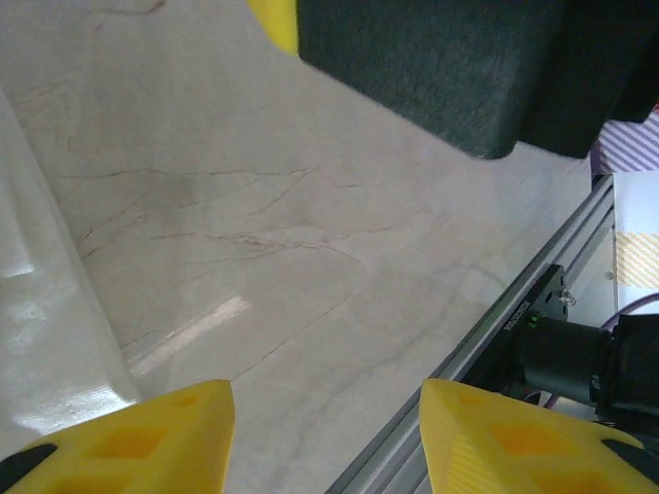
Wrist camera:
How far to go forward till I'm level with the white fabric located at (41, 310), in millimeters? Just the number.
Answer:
33
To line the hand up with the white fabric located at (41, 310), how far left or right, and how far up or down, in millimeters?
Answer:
86 left; 2 up
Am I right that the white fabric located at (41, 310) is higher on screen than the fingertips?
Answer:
yes
